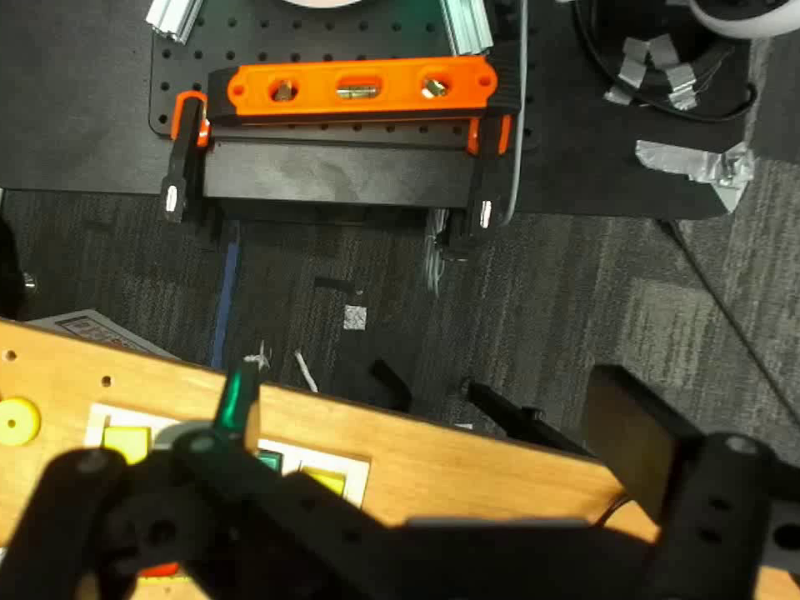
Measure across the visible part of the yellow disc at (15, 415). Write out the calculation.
Actual span ≈ 3.7 cm
Edge pixels: (15, 397), (15, 445)
Span in the image = 445 − 397 = 48 px
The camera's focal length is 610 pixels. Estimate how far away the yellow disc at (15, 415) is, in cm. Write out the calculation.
Distance = focal length × actual span ÷ span in the image = 610 × 3.7 ÷ 48 = 47.0 cm
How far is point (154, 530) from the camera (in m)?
0.113
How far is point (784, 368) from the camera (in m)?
1.276
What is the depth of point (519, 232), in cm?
132.0
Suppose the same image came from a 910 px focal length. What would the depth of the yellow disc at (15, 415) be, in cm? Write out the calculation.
Distance = focal length × actual span ÷ span in the image = 910 × 3.7 ÷ 48 = 70.1 cm
